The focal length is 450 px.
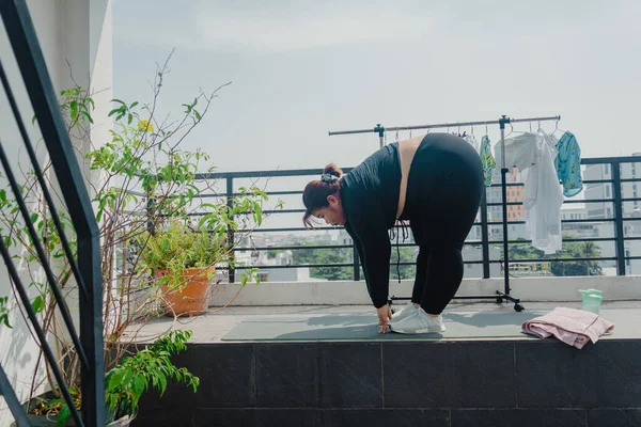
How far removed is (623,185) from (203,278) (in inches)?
134

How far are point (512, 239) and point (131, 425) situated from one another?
9.62 feet

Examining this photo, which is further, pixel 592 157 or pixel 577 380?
pixel 592 157

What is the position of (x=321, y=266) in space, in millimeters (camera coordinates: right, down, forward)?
(5, 454, 3877)

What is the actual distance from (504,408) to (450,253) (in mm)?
764

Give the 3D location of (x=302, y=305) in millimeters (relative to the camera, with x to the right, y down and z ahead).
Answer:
(-141, 741, 3621)

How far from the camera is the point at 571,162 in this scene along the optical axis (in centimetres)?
338

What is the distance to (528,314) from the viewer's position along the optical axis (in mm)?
2836

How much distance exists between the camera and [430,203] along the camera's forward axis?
7.27 ft

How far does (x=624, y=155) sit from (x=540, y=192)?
90 cm

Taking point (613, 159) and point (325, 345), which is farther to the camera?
point (613, 159)

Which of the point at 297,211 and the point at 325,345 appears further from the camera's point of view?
the point at 297,211

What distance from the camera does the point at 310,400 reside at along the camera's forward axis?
2203 millimetres

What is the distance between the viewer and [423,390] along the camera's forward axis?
2146 mm

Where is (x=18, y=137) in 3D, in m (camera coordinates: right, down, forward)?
(-1.39, -0.35, 2.09)

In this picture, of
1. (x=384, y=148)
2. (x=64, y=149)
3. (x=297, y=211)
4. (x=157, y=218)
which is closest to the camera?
(x=64, y=149)

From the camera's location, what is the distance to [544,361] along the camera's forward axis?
6.93 ft

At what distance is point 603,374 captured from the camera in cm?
208

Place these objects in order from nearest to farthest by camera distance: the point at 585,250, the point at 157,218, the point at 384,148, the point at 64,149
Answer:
the point at 64,149
the point at 157,218
the point at 384,148
the point at 585,250

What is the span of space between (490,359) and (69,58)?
2707 mm

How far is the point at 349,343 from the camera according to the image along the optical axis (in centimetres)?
220

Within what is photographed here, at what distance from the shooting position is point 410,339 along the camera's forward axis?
7.11ft

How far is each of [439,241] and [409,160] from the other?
1.43 ft
